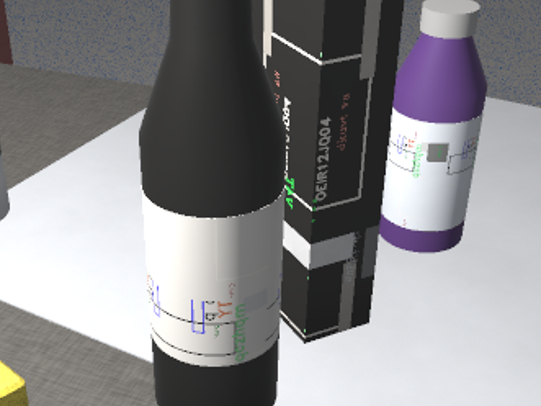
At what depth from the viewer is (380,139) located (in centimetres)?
43.0

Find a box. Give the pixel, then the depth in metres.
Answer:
(329, 118), 0.409 metres

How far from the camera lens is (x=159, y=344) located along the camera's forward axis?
39.8 centimetres

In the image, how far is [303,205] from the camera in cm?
43.6

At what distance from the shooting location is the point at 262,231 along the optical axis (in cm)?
36.5

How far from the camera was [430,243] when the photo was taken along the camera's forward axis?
21.50 inches

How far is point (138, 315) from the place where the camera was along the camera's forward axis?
1.597 feet

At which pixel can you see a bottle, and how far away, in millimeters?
[213,174], 343 millimeters

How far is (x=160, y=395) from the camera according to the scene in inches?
16.32

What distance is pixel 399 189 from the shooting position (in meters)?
0.537

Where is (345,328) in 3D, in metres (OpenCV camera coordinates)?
(0.040, 0.067, 0.478)
